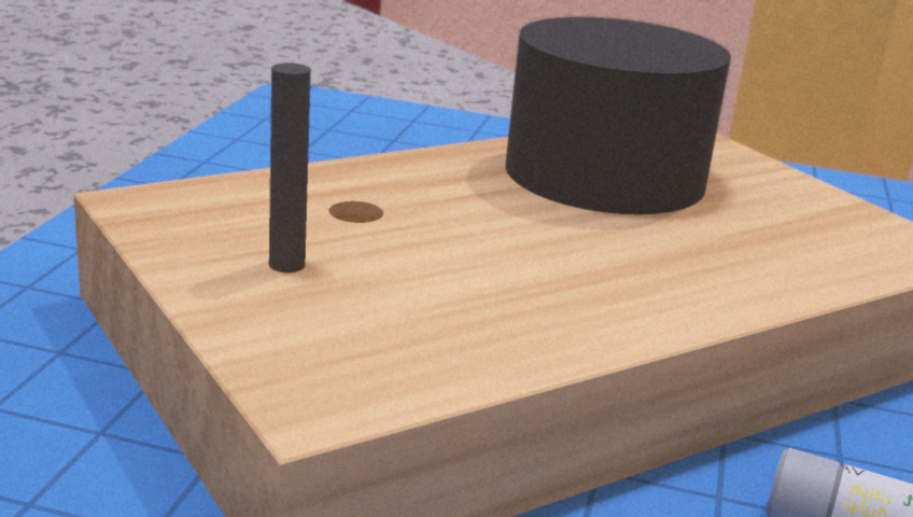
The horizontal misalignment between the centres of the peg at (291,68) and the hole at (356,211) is 3.4 cm.
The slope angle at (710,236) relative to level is 0 deg.
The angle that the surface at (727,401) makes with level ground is 90 deg.
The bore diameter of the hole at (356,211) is 1.3 cm.
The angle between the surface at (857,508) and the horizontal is 58 deg.
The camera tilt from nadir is 65 deg.
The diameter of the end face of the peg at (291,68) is 0.8 cm.
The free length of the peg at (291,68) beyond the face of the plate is 4.3 cm.
